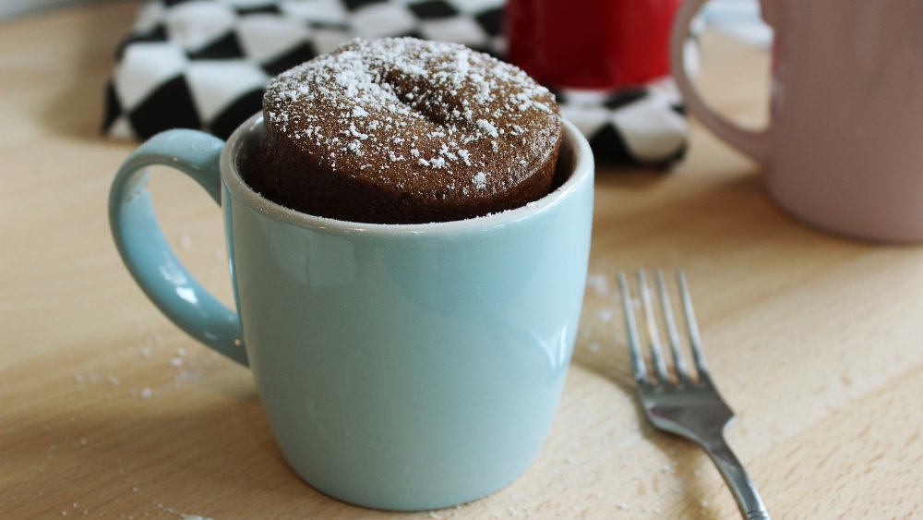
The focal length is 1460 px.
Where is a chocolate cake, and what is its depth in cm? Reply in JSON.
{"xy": [405, 135], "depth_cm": 31.6}
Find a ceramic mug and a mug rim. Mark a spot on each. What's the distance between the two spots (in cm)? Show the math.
Ceramic mug: at (378, 321), depth ≈ 31.1 cm
Mug rim: at (403, 228), depth ≈ 30.1 cm
Gap in the image plane ≈ 2.0 cm
Depth gap = 31.1 - 30.1 = 1.0 cm
Total distance = √(gap in the image plane² + depth gap²) = √(2.0² + 1.0²) = 2.2 cm
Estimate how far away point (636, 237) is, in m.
0.464
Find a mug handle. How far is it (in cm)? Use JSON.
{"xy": [155, 247], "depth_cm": 36.3}
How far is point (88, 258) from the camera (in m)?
0.446
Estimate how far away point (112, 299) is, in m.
0.423
